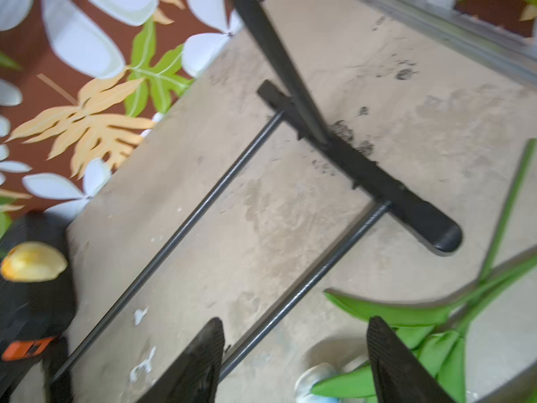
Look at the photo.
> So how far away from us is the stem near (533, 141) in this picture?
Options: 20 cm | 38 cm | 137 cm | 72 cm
20 cm
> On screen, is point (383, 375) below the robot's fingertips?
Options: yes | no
yes
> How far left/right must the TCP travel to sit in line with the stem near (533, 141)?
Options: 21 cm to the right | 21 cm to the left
21 cm to the right
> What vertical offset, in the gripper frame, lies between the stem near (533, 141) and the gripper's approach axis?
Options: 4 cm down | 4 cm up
4 cm up
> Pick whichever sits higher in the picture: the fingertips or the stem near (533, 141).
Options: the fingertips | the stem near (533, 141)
the stem near (533, 141)
